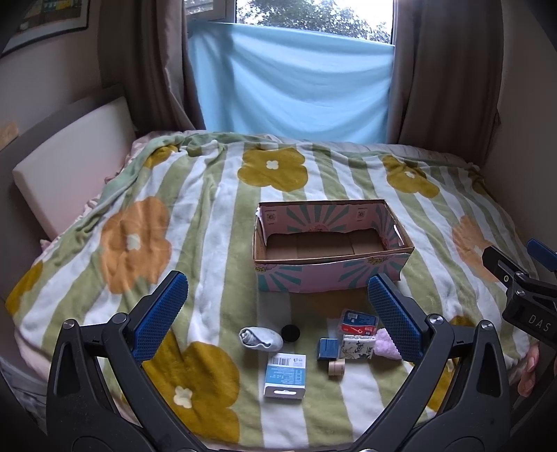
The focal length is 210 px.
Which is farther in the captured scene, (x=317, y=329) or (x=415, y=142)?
(x=415, y=142)

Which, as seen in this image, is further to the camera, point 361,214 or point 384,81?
point 384,81

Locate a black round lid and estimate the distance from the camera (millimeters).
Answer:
[290, 333], 367 millimeters

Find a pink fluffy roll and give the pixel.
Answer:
[388,346]

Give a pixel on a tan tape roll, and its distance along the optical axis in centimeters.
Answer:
(336, 366), 31.2 centimeters

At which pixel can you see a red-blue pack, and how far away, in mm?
[360,322], 366 mm

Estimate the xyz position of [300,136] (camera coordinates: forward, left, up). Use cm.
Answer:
(109.1, -11.8, 44.6)

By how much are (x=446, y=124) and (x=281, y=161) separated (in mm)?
871

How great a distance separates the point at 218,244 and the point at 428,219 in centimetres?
66.8

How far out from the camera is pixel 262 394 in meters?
0.282

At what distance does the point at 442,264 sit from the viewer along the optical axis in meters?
0.462

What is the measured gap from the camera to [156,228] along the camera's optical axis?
518 millimetres

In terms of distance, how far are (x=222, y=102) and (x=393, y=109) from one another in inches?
35.46

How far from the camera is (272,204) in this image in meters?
0.497

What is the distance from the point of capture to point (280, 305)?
0.417 metres

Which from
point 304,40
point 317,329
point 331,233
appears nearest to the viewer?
point 317,329

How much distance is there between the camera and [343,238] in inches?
21.01

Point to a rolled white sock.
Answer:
[260,338]

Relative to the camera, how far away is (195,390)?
0.268 meters

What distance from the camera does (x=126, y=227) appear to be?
0.480 metres

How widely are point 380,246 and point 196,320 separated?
46.1 centimetres

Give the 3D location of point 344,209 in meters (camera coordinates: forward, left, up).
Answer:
(0.507, -0.160, 0.024)

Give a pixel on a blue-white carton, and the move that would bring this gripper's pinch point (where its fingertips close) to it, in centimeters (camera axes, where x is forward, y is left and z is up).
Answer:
(285, 376), offset (16.3, -1.3, -23.1)
